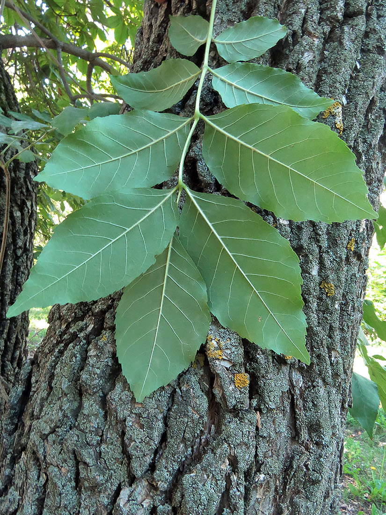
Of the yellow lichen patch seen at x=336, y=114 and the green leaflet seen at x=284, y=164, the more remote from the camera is the yellow lichen patch.
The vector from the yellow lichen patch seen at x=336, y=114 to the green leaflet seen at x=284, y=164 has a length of 4.7 in.
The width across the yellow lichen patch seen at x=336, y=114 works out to 0.5 in.
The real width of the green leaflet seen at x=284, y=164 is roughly 2.0 in.
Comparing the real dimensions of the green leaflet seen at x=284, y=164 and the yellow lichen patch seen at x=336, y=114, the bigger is the green leaflet.
